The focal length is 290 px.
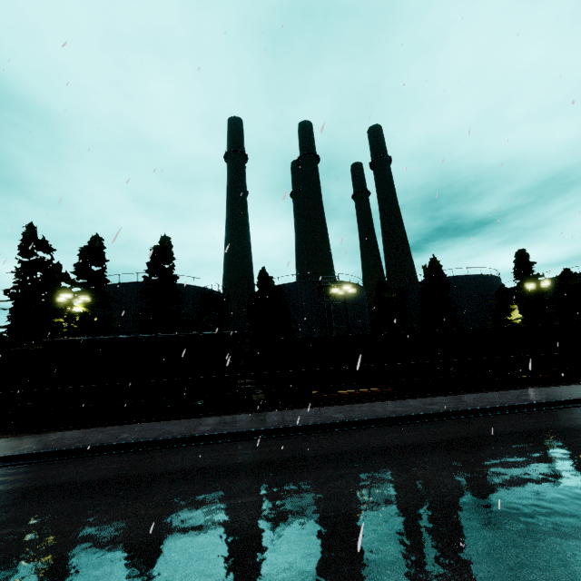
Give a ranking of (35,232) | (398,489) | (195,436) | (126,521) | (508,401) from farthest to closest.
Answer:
(35,232) → (508,401) → (195,436) → (398,489) → (126,521)

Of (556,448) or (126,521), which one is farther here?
(556,448)

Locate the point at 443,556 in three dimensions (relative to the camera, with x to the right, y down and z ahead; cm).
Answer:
(186, 325, 354)

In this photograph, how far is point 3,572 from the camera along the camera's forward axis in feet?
12.6

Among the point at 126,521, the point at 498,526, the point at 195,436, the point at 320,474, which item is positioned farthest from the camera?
the point at 195,436

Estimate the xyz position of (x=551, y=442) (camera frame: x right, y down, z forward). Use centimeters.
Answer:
(707, 412, 787)

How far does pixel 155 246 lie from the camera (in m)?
29.3

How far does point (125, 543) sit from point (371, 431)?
28.0ft

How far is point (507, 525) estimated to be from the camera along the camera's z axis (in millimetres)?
4121

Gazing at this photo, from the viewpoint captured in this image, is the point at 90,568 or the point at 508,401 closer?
the point at 90,568

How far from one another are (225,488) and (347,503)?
2.66 meters

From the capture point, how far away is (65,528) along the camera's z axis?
16.1 feet

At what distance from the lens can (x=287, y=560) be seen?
3680 millimetres

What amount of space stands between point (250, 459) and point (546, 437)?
28.2ft

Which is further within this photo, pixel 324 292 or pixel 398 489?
pixel 324 292

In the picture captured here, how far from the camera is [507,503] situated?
4.74 m

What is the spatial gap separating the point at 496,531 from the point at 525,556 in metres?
0.55

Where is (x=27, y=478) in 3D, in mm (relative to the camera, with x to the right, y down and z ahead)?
(-7188, 5152, 7945)

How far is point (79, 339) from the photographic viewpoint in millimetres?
17156

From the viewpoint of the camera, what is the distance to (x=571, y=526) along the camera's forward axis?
3971 mm

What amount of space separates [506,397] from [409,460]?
12.2 metres

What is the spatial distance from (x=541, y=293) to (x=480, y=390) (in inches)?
813

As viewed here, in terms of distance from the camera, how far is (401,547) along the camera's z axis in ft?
12.4
